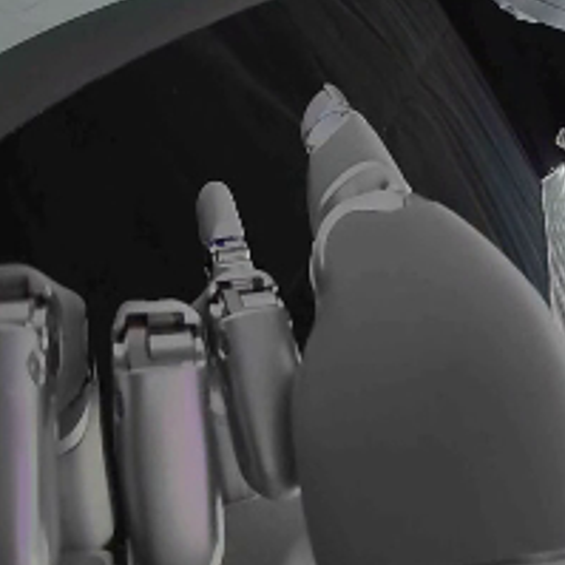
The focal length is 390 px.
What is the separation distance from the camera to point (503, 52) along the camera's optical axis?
2121 mm

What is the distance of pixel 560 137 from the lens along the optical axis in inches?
87.30

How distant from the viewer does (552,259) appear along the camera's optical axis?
1.95 metres

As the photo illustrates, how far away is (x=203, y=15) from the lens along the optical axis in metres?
0.38

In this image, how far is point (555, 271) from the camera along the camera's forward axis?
1.88m

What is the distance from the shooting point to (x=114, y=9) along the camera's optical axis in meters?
0.26

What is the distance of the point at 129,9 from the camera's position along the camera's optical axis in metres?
0.27

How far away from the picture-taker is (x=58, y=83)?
10.26 inches

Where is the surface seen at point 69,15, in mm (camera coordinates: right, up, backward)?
(-143, 137, -208)

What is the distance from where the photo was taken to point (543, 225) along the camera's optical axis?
7.170 ft
